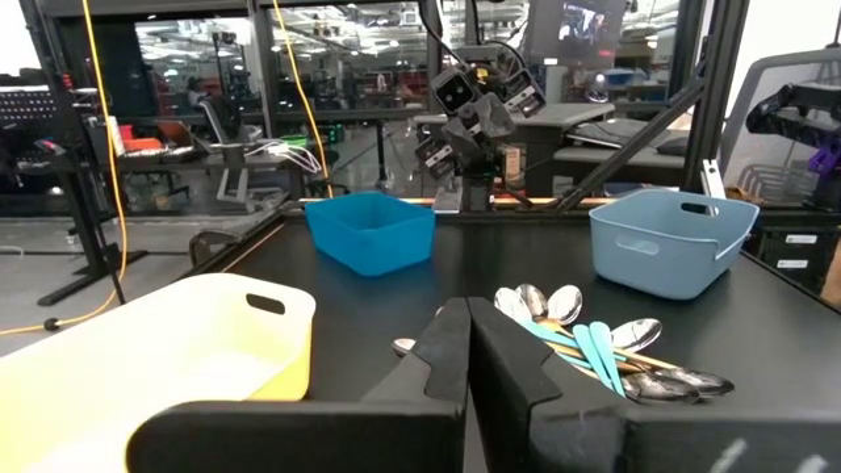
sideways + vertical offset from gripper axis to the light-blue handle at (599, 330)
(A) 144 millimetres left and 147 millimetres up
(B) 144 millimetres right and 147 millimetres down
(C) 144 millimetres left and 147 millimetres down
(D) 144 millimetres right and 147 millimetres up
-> (B) 144 millimetres right and 147 millimetres down
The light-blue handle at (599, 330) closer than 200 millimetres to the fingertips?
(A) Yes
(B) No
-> (B) No
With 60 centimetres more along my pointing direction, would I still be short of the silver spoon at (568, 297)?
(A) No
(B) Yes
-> (A) No
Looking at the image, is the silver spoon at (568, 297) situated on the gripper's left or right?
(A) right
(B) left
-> (A) right
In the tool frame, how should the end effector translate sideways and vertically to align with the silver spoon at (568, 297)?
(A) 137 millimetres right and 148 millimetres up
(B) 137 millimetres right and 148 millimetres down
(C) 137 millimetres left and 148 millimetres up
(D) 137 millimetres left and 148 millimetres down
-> (B) 137 millimetres right and 148 millimetres down
